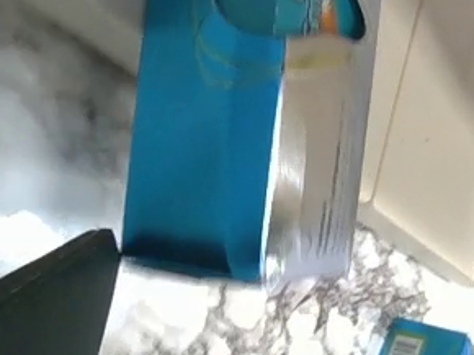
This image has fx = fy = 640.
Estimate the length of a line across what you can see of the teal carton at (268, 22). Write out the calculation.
Actual size ~ 6.0 cm
Edge pixels: (146, 8), (375, 35)
Apparent size = sqrt((375 - 146)**2 + (35 - 8)**2) = 231 px
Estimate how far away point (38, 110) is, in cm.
16.6
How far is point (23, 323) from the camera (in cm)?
10.3
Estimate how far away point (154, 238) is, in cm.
14.6
